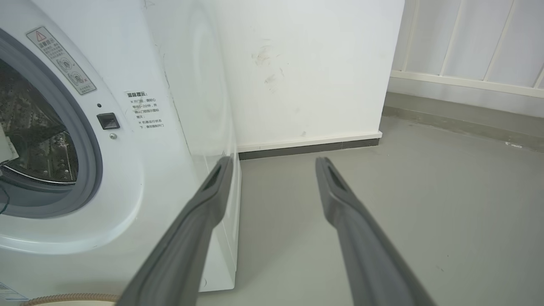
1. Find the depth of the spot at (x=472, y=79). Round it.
It's 114 cm away.
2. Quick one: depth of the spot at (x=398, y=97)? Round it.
Looks like 144 cm.
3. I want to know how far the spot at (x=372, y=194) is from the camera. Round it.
It's 78 cm away.
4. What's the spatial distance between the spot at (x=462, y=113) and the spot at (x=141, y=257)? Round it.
Roughly 160 cm.
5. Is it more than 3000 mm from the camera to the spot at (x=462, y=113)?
No
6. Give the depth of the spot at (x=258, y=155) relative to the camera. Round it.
Estimated at 104 cm.
